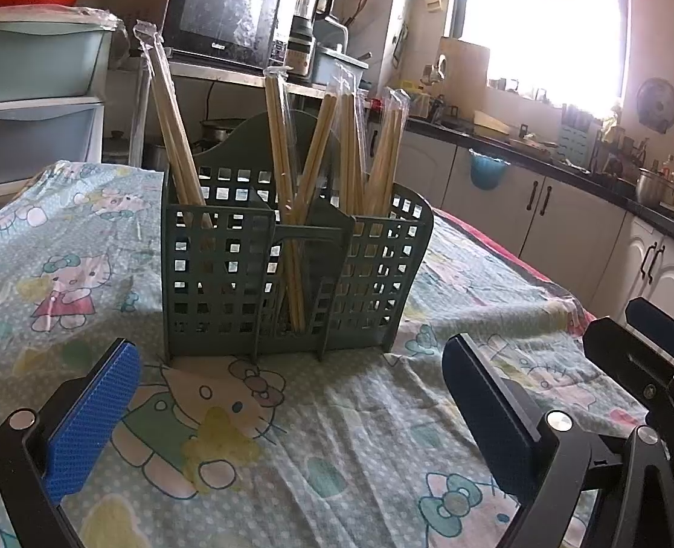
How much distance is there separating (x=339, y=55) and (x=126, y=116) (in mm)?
821

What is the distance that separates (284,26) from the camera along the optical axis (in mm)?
921

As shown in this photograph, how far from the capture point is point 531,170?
1.34m

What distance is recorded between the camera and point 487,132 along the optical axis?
5.345ft

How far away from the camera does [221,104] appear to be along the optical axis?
4.145 feet

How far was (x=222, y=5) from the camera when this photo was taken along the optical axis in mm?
697

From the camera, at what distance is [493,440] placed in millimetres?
80

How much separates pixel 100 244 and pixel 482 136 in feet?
5.31

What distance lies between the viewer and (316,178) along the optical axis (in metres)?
0.26

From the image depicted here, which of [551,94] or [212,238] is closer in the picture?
[212,238]

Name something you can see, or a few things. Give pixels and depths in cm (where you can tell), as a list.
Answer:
- patterned tablecloth (227,462): 16.5 cm
- microwave (227,11): 71.9 cm
- dark counter (606,183)
- dark green slotted utensil caddy (292,274): 22.9 cm

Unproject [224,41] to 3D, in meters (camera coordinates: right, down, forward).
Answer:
(-0.262, -0.574, 0.761)

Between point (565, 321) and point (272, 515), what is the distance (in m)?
0.40

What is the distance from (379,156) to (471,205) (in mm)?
1333

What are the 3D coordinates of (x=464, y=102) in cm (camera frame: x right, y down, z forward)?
(72.7, -90.9, 180.2)

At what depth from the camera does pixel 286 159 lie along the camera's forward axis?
24.1 cm

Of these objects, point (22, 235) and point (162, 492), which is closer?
point (162, 492)

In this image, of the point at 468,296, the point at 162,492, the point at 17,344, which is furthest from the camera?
the point at 468,296
